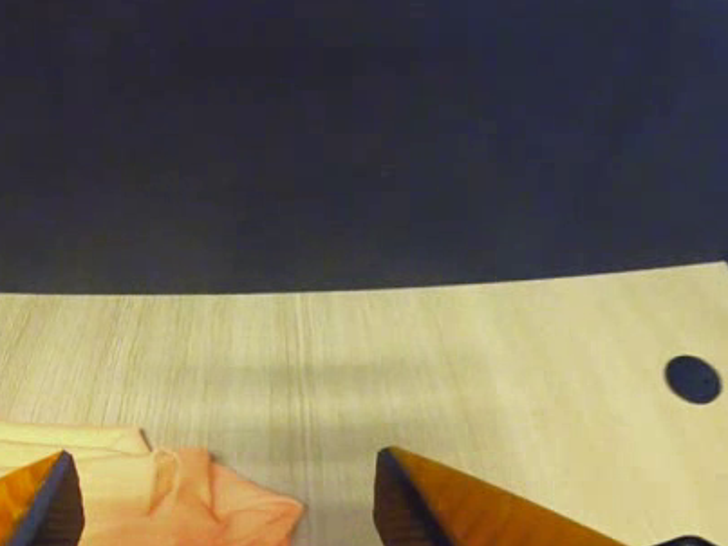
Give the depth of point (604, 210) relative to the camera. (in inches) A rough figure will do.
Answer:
Estimated at 16 in.
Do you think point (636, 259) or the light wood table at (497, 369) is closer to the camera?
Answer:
I'd say the light wood table at (497, 369).
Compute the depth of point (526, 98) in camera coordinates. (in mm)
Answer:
Its depth is about 325 mm.
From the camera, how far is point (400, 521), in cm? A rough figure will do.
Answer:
It's 13 cm away.
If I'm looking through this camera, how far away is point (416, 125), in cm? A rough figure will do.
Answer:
Estimated at 33 cm.
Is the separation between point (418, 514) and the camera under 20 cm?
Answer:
yep
